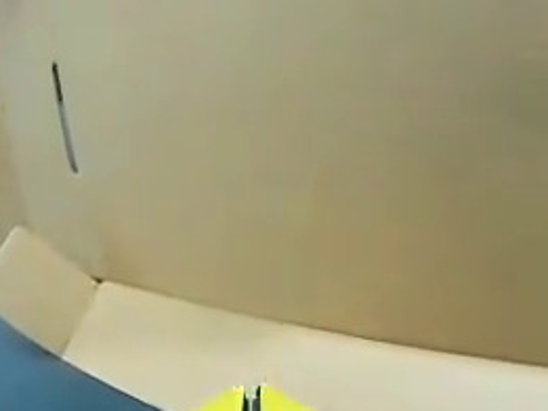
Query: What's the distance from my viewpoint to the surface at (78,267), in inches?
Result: 6.9 in
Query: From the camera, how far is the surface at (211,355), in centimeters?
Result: 13.4 cm
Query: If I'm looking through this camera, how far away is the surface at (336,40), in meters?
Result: 0.090 m
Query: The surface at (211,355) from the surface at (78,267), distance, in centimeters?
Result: 7.9 cm
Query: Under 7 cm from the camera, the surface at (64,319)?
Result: nope
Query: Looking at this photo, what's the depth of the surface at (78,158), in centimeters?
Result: 15.1 cm
